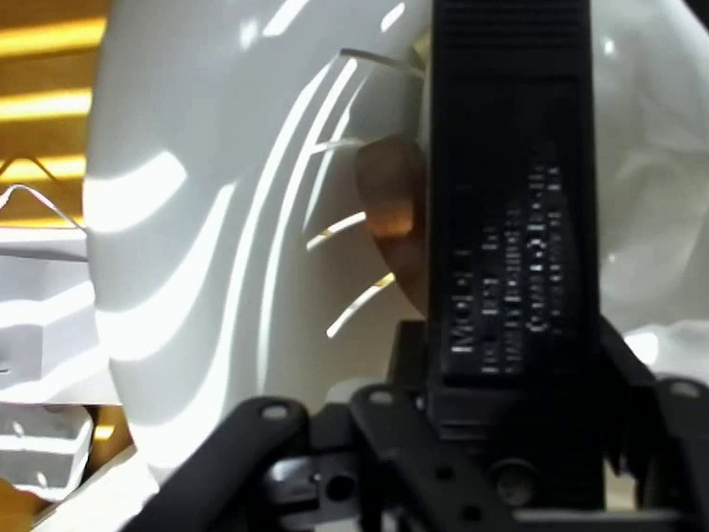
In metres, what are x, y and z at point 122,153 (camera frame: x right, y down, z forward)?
(-0.044, -0.022, 0.135)

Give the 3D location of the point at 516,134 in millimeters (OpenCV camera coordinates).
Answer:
(36, -29, 153)

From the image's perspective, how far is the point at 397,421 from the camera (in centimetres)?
11.7

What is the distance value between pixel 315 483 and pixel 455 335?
0.04 meters

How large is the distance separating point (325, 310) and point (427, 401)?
0.08 metres

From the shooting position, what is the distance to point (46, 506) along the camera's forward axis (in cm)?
38.7

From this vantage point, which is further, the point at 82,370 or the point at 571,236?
the point at 82,370

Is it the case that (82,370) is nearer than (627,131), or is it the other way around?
(627,131)

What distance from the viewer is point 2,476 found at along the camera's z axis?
1.198 feet

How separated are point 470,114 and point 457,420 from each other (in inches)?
2.64

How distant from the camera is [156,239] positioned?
142 millimetres

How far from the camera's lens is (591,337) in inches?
5.58

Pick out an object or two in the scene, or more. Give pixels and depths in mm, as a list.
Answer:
- black stapler (510,187): 150 mm

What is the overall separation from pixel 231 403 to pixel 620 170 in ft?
0.37

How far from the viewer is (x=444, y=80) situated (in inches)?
6.14

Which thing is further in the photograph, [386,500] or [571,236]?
[571,236]

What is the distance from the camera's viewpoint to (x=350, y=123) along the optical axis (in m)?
0.22

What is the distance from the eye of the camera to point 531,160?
0.15 m
